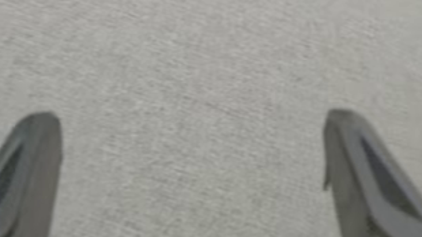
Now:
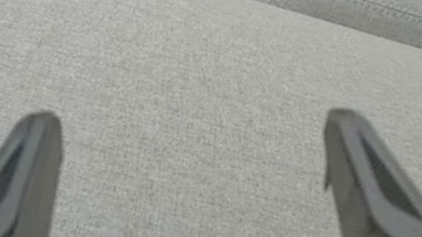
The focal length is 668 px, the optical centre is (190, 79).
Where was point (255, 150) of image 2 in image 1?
[380, 128]
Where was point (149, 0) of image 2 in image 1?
out of view
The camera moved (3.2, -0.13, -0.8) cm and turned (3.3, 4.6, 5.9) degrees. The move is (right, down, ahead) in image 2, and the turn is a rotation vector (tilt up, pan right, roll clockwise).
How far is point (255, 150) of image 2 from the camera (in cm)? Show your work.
In image 1: (380, 128)
Lens distortion: small
With the camera's turn undone = (380, 128) rotated by (-3.3, -4.6, -5.9) degrees = (330, 149)
Parallax in x = 330 − 255 = 75 px
Pixels from centre = 330 − 190 = 140 px
Depth = (focal length × move right − pixels from centre × move ahead) / parallax = (668 × 3.2 − 140 × (-0.8)) / 75 = (2137.6 − (-112)) / 75 = 2249.6 / 75 = 30.0 cm
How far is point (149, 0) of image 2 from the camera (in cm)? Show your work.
In image 1: out of view, so can't triangulate
Estimated depth ≈ 40.4 cm
